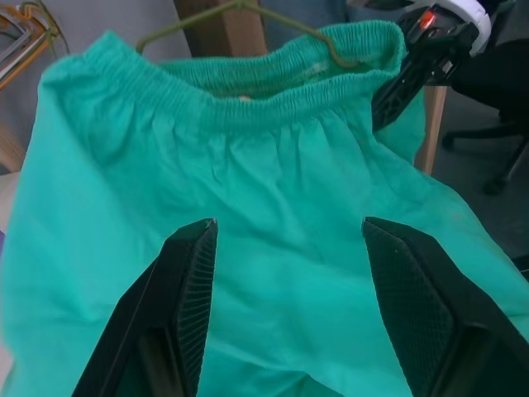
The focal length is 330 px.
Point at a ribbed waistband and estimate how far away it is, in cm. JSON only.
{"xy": [219, 84], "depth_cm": 20.7}
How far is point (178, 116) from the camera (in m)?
0.189
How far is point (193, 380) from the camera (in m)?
0.074
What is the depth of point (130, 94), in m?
0.179
